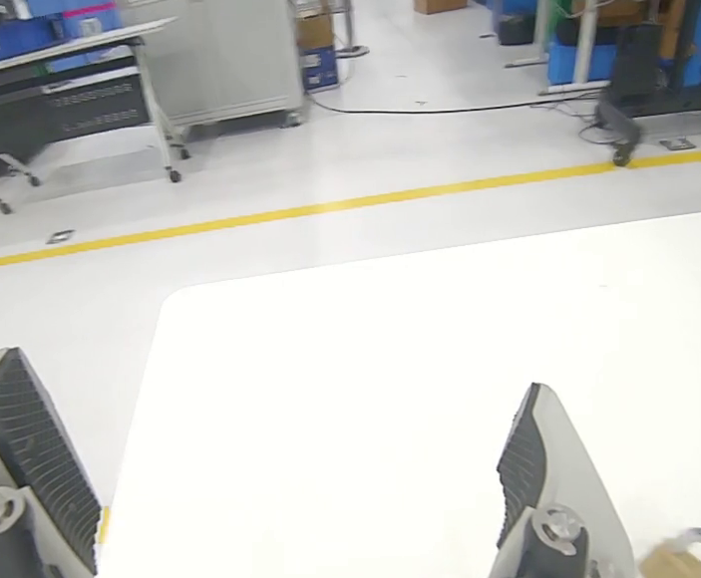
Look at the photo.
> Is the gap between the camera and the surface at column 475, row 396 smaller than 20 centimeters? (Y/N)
N
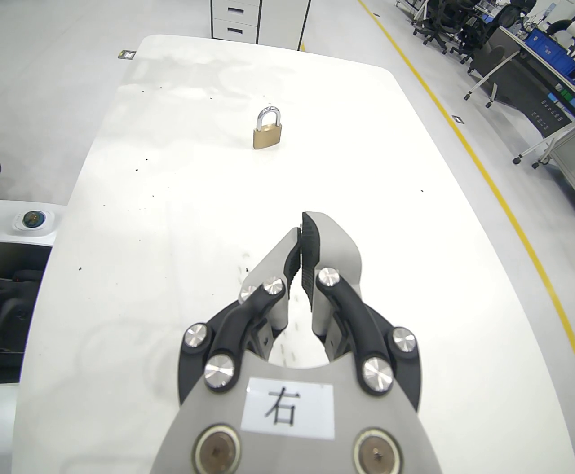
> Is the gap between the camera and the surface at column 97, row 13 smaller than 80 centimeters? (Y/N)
N
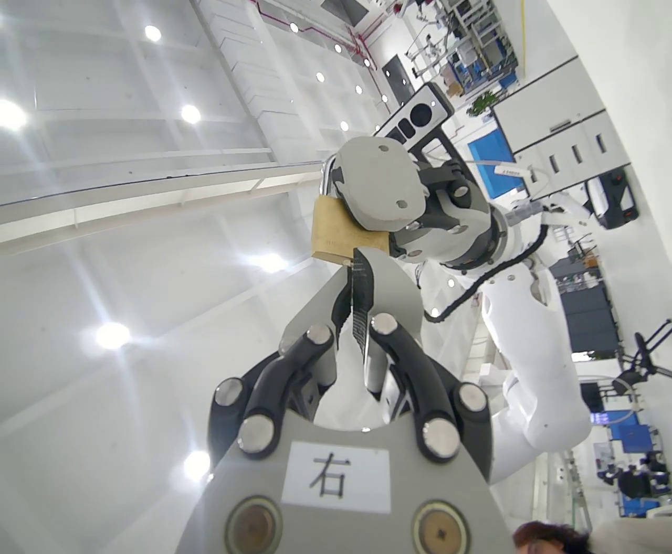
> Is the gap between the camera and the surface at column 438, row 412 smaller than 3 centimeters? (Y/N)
N
